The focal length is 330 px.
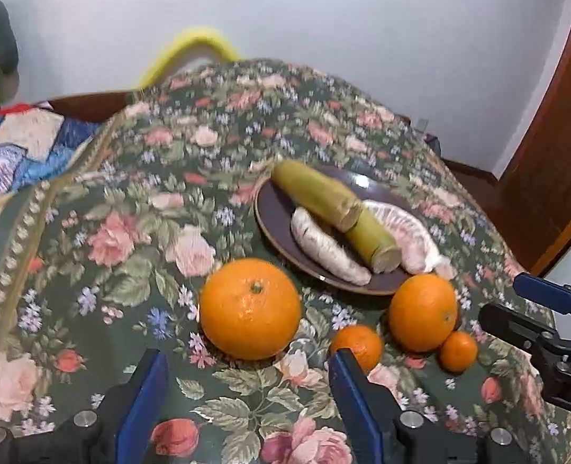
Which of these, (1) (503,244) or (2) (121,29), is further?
(2) (121,29)

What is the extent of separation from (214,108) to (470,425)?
1.865 ft

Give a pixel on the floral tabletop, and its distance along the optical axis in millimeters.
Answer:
(80, 260), 228 millimeters

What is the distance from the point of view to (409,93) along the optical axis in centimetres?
160.5

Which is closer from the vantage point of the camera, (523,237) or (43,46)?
(43,46)

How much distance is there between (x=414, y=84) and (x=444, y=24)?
41.1cm

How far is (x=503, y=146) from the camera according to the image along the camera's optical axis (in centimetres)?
196.6

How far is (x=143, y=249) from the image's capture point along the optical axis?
23.3 cm

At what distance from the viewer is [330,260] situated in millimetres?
269

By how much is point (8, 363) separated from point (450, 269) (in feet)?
1.40

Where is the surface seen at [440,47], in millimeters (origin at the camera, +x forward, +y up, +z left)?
(1406, 1007, -846)

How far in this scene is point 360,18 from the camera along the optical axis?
4.162 ft

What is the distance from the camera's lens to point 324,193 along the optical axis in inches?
11.44

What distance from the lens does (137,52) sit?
3.882 feet

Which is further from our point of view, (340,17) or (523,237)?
(523,237)

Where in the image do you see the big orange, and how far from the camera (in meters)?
(251, 308), 0.185 meters

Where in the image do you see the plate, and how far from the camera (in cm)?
(276, 211), 32.1 cm

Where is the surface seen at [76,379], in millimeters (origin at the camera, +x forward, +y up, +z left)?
(154, -88, 127)

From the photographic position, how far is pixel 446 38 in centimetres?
136.3

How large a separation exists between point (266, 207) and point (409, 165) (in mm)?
324
